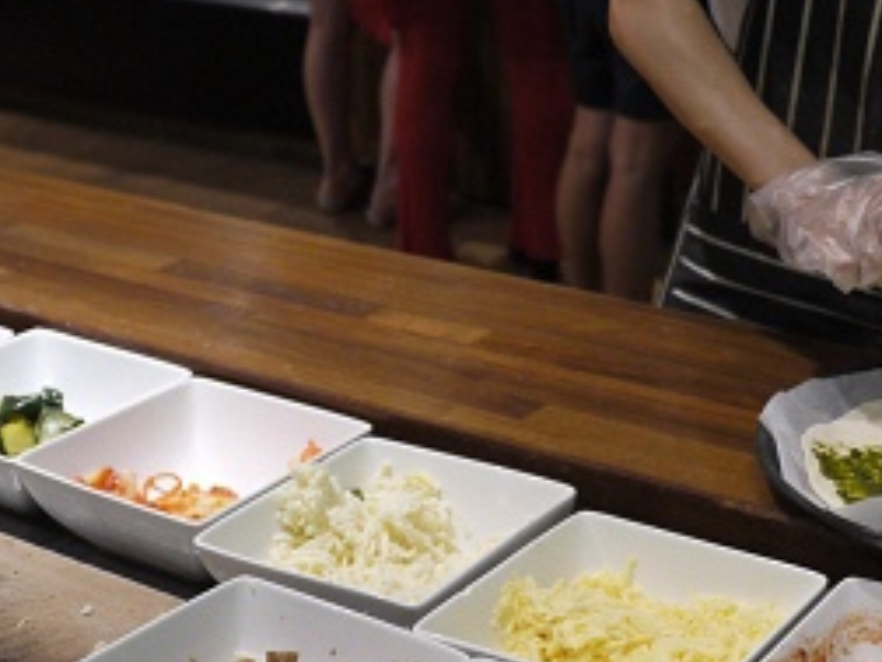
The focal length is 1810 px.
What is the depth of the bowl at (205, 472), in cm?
123.8
